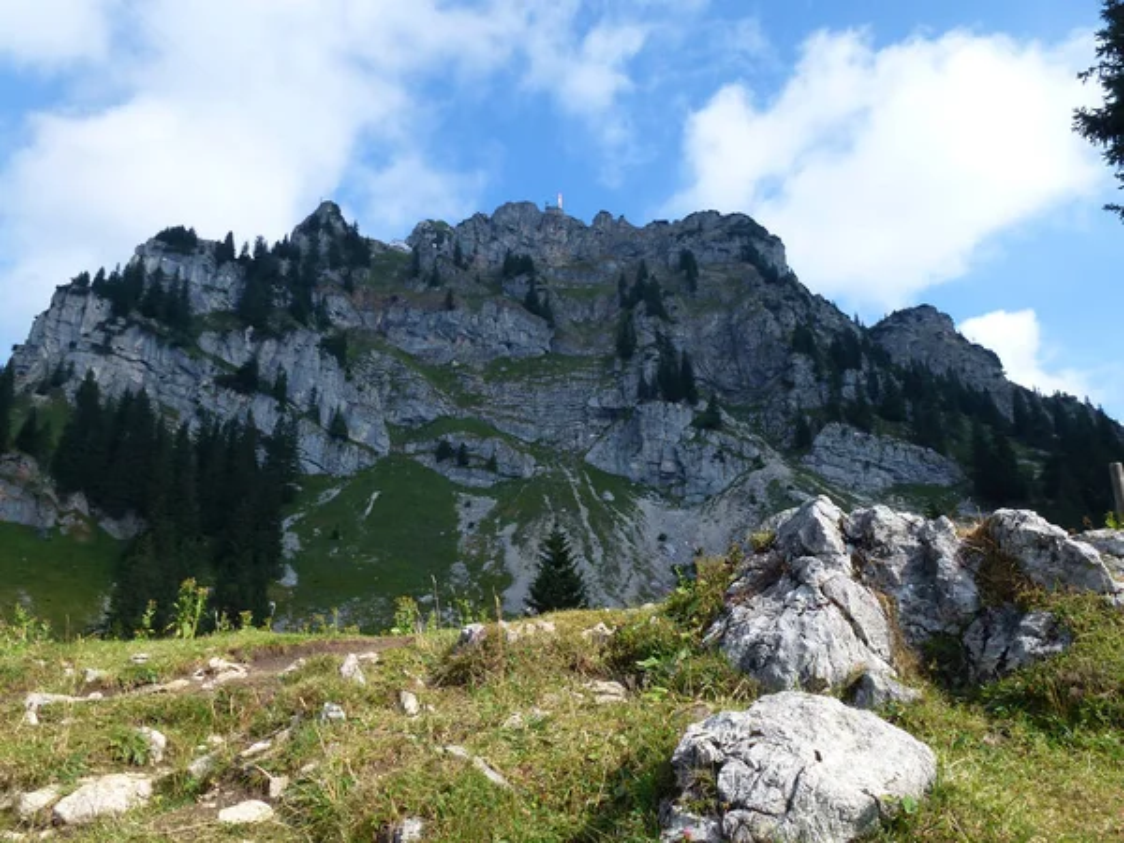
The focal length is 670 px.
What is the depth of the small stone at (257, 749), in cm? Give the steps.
Edges: (238, 755), (272, 742)
Real span ≈ 39.0 cm
Apparent span = √((272 - 238)² + (755 - 742)²) = 36 px
Distance from the camera = focal length · real span / apparent span = 670 · 39.0 / 36 = 725.8 cm
